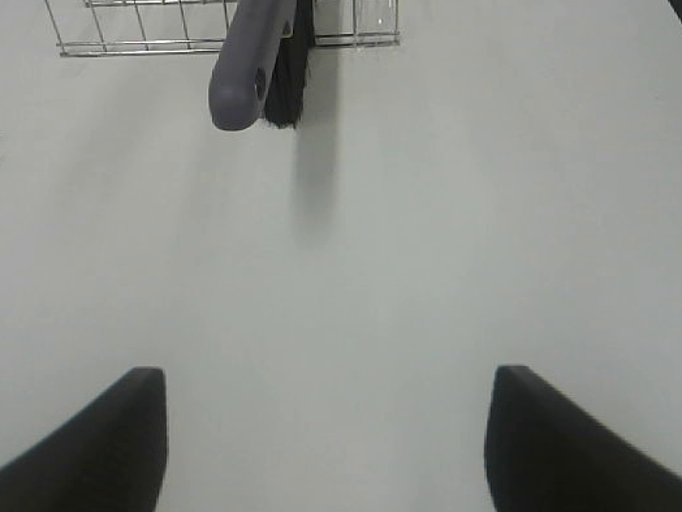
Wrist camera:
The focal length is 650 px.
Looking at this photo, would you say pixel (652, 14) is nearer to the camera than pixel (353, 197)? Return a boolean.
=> false
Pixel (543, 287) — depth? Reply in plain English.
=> The distance between the lens and pixel (543, 287) is 404mm.
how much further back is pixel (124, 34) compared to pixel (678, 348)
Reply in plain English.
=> Along the optical axis, pixel (124, 34) is offset behind pixel (678, 348) by 201mm.
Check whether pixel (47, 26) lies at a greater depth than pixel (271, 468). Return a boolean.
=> true
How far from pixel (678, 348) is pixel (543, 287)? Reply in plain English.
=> The straight-line distance between pixel (543, 287) and pixel (678, 348) is 79mm.
